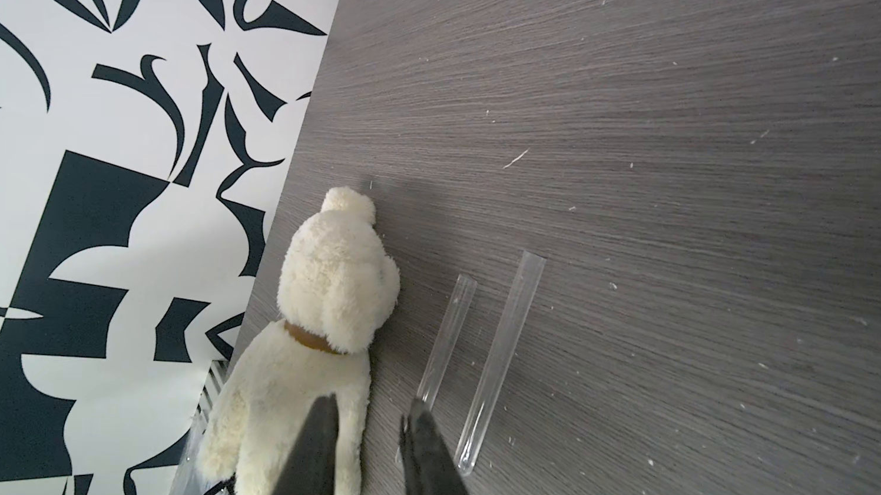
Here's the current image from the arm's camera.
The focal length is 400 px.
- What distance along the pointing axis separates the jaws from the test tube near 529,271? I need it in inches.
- 6 in
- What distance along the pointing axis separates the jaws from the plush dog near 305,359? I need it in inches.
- 7 in
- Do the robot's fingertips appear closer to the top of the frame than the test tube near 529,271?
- no
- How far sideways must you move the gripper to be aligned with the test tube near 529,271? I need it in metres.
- 0.10 m to the right
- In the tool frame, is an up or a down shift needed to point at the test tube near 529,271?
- down
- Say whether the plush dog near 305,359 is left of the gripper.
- yes
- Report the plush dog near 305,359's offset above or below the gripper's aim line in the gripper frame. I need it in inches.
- 7 in down
